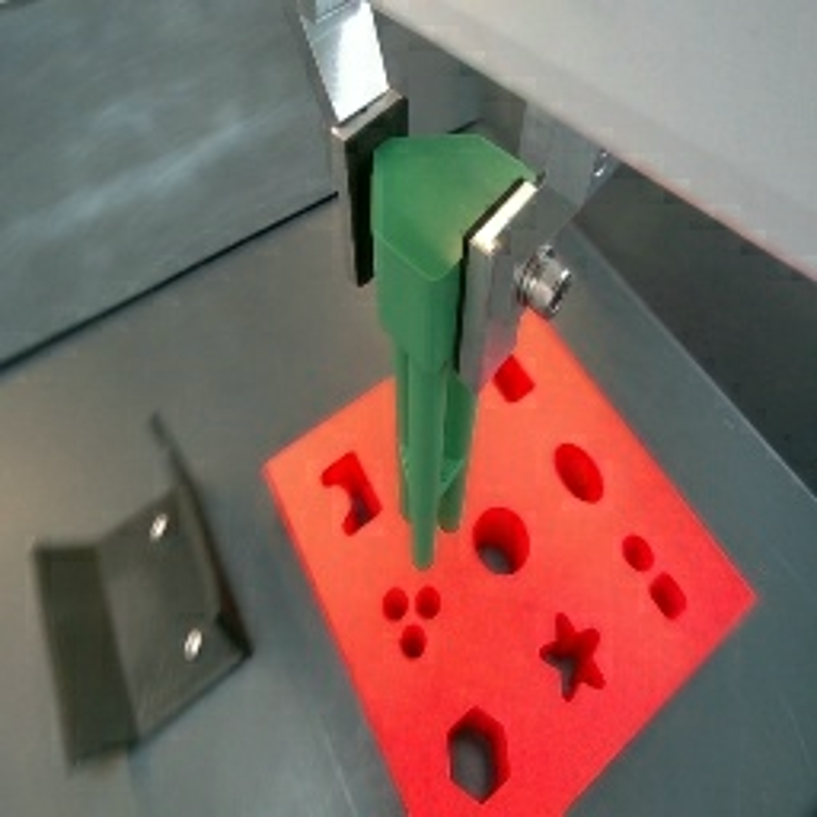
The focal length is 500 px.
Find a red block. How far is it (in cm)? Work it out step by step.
Pixel: (607, 592)
Edge pixels: (355, 679), (658, 467)
Apparent size = √((658 - 355)² + (679 - 467)²) = 370 px
Real size ≈ 22.8 cm
Distance from the camera = focal length · real size / apparent size = 500 · 22.8 / 370 = 30.8 cm
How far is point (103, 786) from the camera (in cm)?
30.7
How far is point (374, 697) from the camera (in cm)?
28.1
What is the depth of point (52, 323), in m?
0.453
